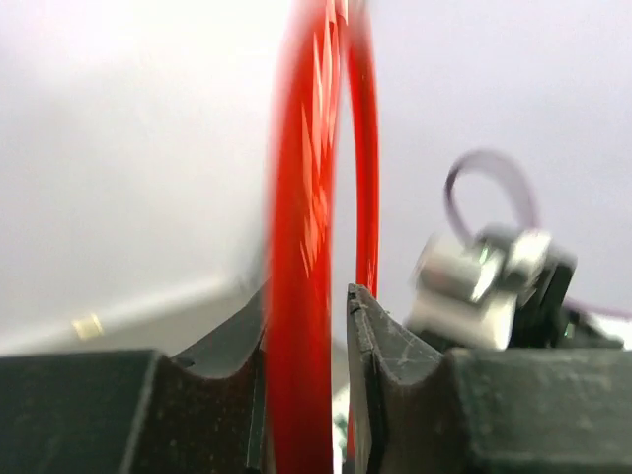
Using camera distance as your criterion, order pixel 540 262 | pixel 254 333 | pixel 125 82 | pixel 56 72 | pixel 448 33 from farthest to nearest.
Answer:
pixel 448 33
pixel 125 82
pixel 56 72
pixel 540 262
pixel 254 333

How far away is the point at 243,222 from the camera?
101.5 cm

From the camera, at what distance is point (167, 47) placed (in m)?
0.646

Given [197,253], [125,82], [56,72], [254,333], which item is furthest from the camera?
[197,253]

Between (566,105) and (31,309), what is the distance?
0.949 m

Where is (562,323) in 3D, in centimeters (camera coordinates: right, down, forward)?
(19.5, 6.8, 32.8)

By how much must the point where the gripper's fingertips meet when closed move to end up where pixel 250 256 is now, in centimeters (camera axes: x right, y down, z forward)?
(-17.0, 3.1, 95.8)

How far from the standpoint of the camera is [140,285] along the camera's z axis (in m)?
0.834

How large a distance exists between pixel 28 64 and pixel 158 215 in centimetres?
32.6

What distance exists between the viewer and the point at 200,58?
2.308 ft

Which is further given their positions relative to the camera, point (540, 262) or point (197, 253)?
point (197, 253)

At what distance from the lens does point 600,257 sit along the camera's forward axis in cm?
73.3

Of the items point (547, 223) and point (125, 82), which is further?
point (547, 223)

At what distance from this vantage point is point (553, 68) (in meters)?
0.739

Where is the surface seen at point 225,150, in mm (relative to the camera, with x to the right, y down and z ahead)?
(-178, -171, 853)

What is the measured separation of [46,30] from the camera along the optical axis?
51.2 cm

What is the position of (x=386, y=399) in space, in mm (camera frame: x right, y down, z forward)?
(8, 18, 47)

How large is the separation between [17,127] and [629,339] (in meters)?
0.699

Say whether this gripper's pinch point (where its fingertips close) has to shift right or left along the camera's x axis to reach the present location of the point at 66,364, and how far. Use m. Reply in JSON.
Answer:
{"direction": "left", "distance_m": 0.022}

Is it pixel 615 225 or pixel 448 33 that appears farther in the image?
pixel 448 33

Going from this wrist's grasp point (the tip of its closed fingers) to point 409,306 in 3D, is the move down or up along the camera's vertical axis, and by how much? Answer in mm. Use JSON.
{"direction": "down", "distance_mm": 135}

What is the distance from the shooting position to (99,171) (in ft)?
2.138

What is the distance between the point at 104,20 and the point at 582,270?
33.55 inches

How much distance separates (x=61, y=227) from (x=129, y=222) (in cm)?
11.5

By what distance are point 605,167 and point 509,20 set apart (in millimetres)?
319

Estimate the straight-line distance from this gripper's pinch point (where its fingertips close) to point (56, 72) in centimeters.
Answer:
55.9

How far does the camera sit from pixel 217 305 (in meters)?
0.945
